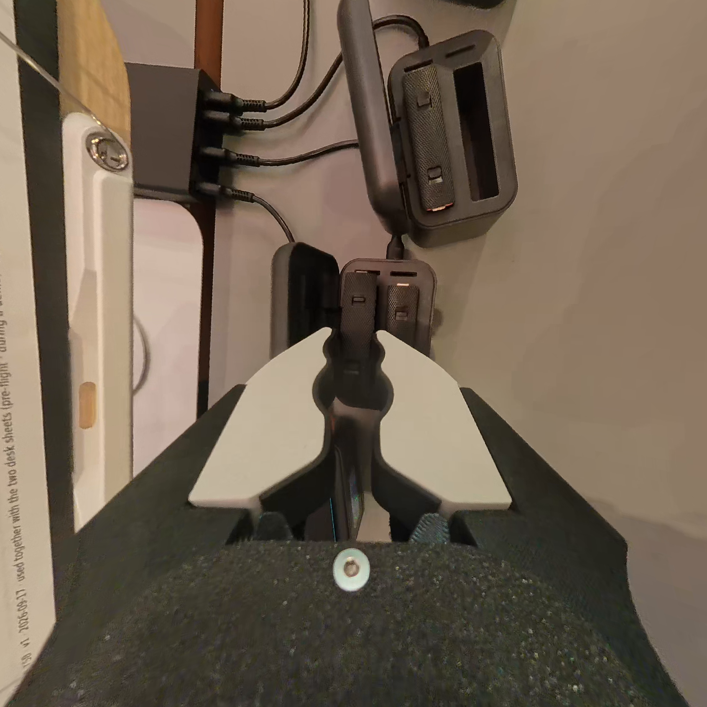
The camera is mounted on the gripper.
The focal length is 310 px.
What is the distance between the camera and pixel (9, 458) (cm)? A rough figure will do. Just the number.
11
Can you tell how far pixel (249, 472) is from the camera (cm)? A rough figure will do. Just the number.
7
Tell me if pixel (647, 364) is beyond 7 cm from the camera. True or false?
True.
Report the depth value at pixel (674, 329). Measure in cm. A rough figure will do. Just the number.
17
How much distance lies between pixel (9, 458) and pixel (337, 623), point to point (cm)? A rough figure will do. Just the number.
14
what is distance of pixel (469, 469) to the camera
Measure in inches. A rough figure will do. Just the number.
3
